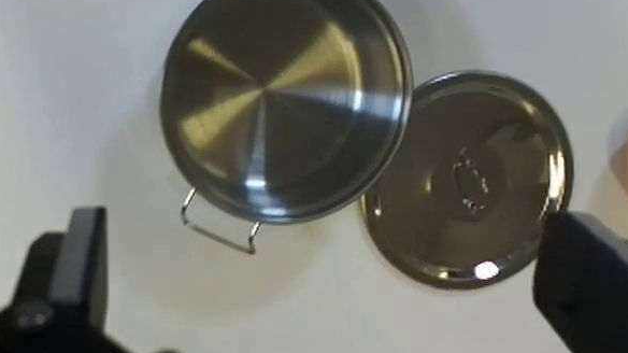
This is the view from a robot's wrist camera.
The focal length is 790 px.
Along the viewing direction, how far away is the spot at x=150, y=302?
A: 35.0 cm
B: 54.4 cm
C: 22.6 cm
A
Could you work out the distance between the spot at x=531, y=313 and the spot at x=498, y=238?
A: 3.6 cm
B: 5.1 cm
B
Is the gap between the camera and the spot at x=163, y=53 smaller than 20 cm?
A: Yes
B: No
B
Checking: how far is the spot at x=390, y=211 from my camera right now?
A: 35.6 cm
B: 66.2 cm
A
